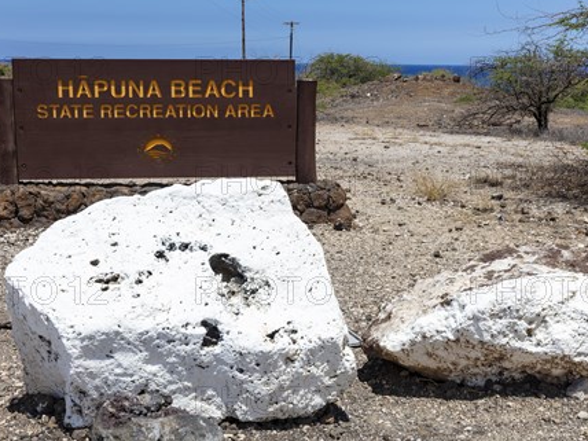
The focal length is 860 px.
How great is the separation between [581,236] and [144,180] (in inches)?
242

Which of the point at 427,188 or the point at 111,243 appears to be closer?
the point at 111,243

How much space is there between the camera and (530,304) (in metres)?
4.66

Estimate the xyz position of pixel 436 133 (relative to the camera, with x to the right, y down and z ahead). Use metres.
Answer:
(3.60, -2.19, 21.63)

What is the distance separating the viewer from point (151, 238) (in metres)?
4.77

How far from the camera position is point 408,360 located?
4870 millimetres

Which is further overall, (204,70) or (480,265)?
(204,70)

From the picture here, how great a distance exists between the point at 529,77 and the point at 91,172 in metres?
16.2

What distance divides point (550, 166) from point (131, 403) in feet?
35.2

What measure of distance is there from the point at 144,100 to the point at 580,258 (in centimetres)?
539

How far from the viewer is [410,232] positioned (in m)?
8.81

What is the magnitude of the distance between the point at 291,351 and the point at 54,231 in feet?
5.17

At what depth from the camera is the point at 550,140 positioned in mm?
19471

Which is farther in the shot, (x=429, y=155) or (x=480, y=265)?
(x=429, y=155)

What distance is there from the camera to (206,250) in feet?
15.6

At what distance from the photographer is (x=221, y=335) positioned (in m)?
4.23

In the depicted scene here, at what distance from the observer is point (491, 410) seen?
4.66m

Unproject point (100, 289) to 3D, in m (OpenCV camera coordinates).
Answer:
(-0.97, 0.35, 4.38)

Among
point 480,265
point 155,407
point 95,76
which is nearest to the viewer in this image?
point 155,407

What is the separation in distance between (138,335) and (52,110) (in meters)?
5.68

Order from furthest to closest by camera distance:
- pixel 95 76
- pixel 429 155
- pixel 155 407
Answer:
pixel 429 155 > pixel 95 76 > pixel 155 407

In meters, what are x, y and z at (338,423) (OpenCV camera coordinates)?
(0.23, 1.07, 4.50)

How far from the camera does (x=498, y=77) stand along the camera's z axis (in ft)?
77.1
